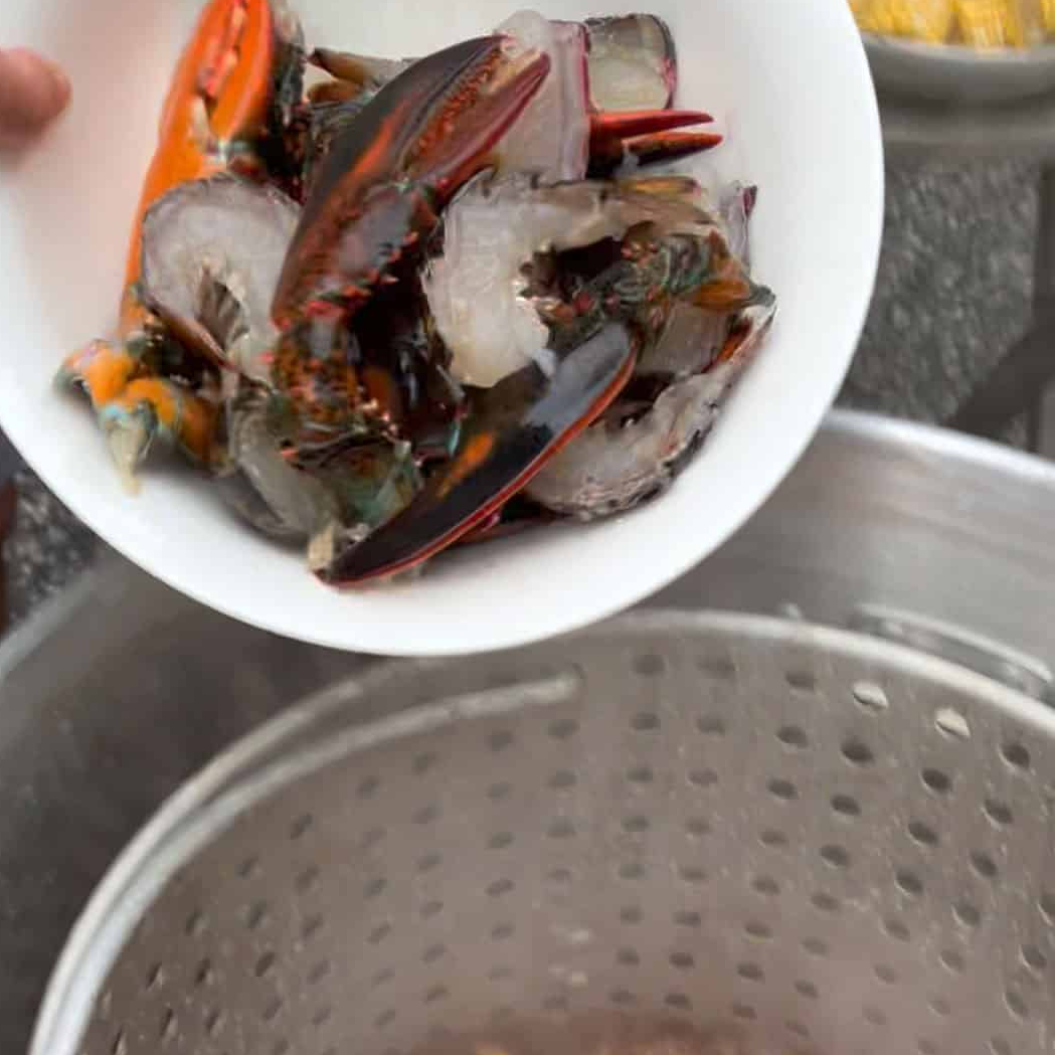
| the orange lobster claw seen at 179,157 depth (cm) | 57.3 |
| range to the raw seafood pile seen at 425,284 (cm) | 56.4 |
